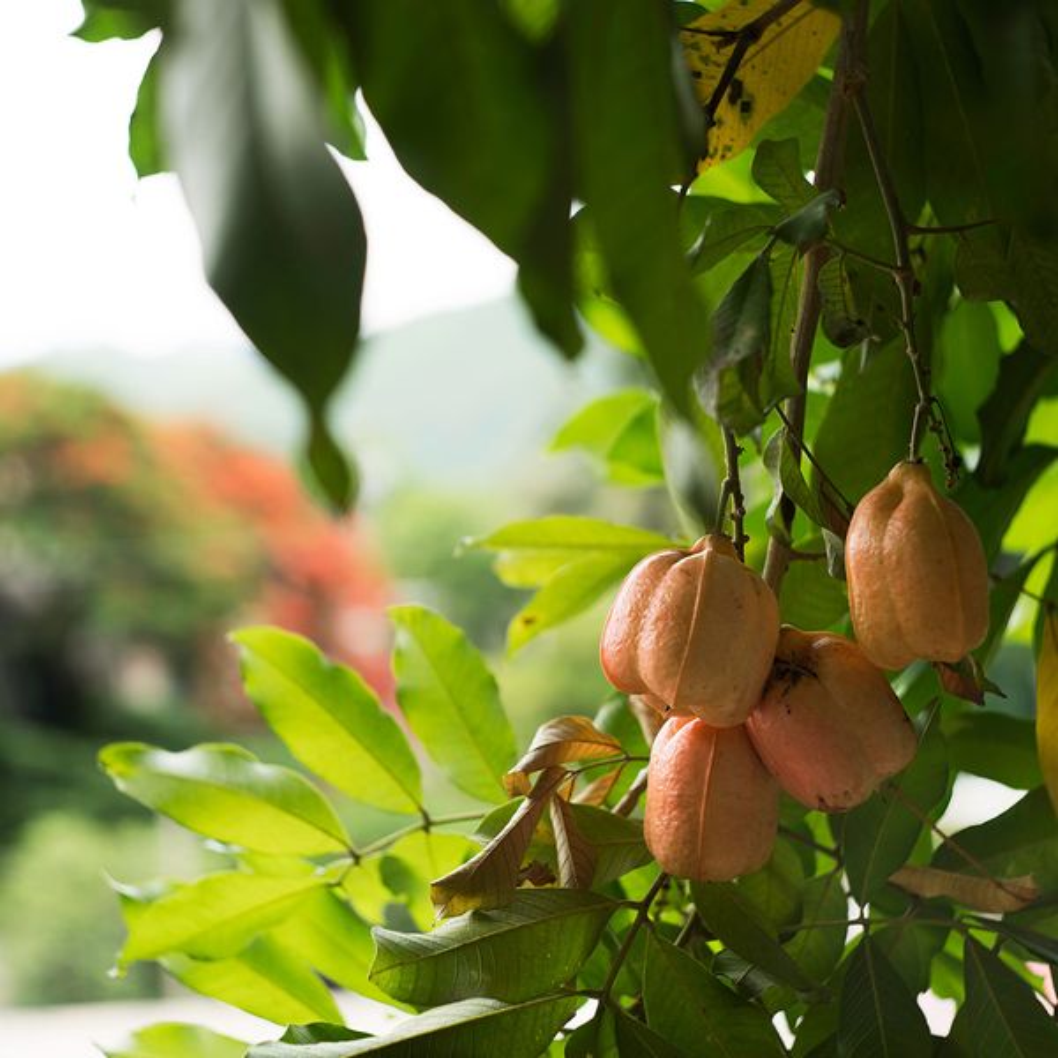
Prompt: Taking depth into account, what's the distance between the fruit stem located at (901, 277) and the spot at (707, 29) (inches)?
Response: 7.3 in

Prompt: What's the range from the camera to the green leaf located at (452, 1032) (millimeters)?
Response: 946 mm

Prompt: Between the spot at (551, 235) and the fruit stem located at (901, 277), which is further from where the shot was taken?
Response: The fruit stem located at (901, 277)

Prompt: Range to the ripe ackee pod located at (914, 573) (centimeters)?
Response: 90.4 cm

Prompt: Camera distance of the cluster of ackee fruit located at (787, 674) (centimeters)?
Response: 94.4 cm

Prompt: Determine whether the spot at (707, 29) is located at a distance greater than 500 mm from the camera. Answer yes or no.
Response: Yes

